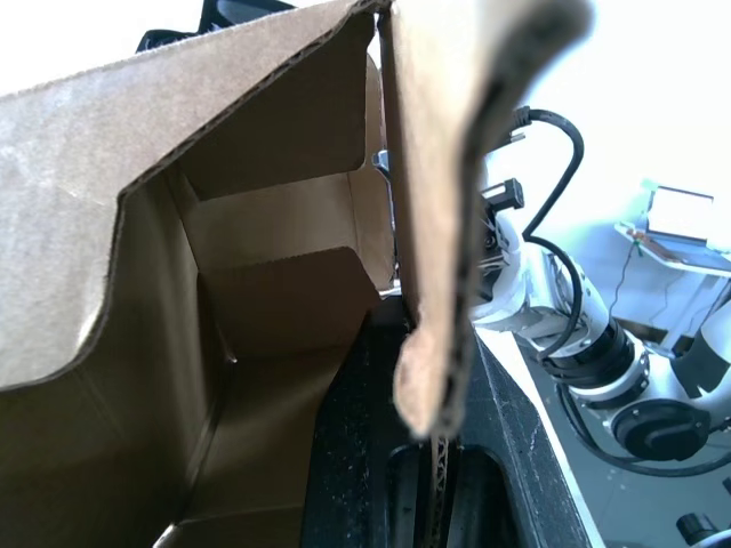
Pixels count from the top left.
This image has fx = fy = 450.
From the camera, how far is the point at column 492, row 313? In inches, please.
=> 11
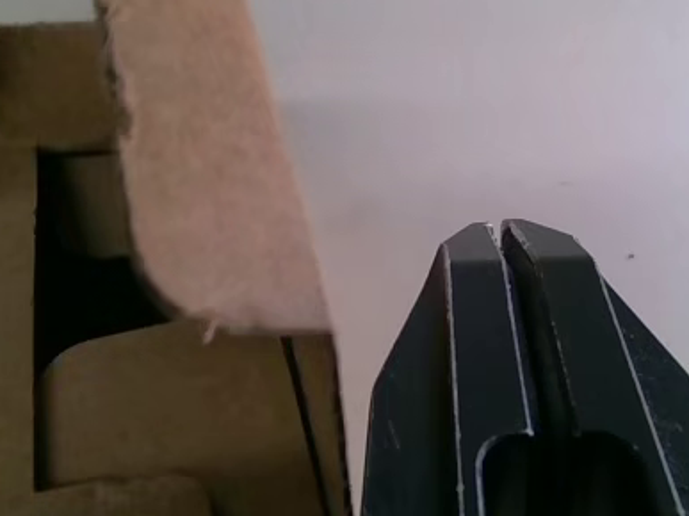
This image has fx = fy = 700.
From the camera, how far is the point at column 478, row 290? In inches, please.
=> 3
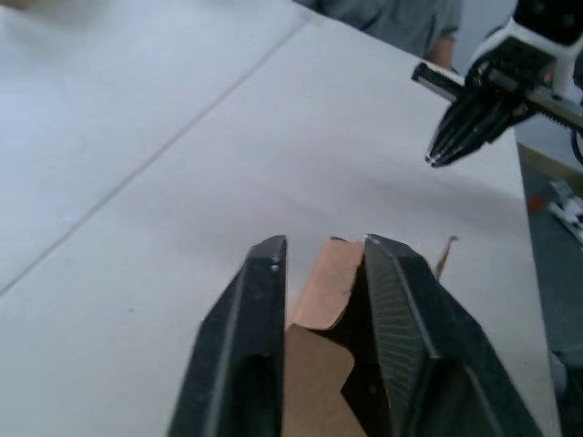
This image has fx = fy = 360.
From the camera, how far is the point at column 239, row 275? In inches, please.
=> 3
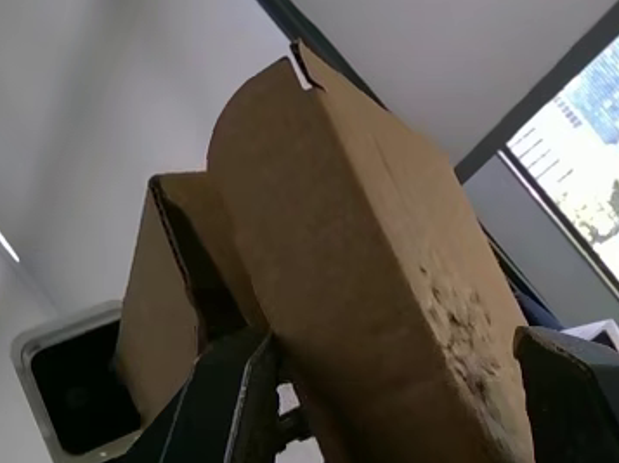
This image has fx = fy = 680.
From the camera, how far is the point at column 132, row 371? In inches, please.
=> 8
